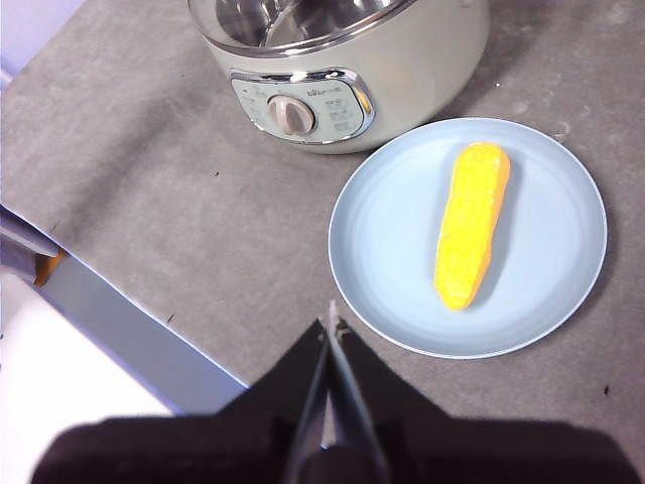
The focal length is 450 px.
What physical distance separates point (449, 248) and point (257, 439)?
28.4 centimetres

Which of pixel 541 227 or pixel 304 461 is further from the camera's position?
pixel 541 227

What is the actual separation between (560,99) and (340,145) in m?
0.190

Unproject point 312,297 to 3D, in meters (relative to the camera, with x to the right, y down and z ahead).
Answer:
(-0.015, 0.048, 0.380)

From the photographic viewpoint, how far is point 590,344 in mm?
299

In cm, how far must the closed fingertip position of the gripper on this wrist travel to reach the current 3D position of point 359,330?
23.5

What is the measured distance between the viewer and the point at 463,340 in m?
0.319

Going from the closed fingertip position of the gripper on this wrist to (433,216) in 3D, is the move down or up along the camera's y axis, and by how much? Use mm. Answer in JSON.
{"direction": "up", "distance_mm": 50}

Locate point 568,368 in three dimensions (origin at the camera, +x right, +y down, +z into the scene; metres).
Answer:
(0.155, 0.083, 0.297)

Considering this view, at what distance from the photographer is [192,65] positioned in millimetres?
578

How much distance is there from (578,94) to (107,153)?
0.508m

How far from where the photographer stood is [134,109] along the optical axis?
0.576 m

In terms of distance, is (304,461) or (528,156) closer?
(304,461)

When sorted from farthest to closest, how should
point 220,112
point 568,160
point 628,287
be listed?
1. point 220,112
2. point 568,160
3. point 628,287

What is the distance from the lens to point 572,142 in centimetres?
36.6

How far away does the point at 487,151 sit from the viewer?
340mm

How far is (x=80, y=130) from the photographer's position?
0.593 m

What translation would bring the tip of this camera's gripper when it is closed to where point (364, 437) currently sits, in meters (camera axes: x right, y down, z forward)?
(0.005, 0.005, -0.042)

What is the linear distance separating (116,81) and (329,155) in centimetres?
36.1

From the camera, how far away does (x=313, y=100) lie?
0.343m

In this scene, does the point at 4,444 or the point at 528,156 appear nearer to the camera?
the point at 528,156

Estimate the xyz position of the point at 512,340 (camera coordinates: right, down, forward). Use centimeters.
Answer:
(12.1, 6.6, 30.3)

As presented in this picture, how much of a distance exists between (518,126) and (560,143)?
0.041 m

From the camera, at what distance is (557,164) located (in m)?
0.345

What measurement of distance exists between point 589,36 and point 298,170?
28.7cm

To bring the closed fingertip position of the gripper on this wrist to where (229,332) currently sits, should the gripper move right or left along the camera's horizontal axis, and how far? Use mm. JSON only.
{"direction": "left", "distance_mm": 88}

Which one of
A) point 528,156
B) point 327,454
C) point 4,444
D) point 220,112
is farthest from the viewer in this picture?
point 220,112
